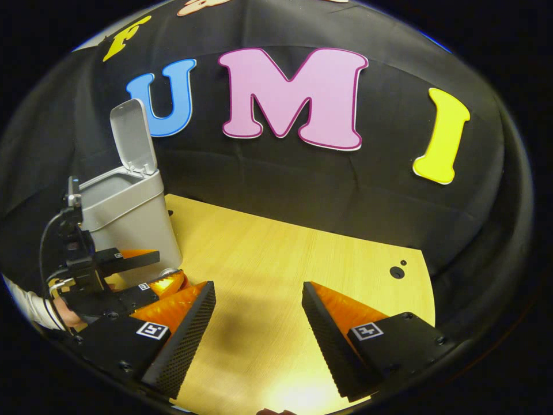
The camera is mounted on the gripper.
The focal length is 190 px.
the garbage bin at (131,219)-the point at (290,103) closer to camera - the garbage bin at (131,219)
distance from camera to the point at (197,145) - 21.1 in
farthest of the point at (382,124) and the point at (399,278) - the point at (399,278)
depth reading for the point at (344,212) - 22.2 in
